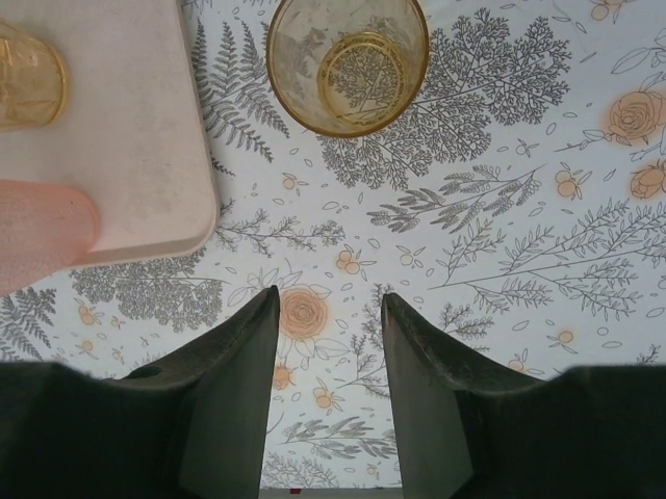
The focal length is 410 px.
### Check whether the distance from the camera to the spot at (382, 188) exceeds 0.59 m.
no

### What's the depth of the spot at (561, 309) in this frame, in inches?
10.4 in

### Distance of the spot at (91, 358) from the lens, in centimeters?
33.7 cm

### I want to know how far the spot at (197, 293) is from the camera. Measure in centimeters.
30.7 cm

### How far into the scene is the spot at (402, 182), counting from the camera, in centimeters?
26.5 cm

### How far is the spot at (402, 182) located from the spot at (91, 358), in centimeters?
28.9 cm

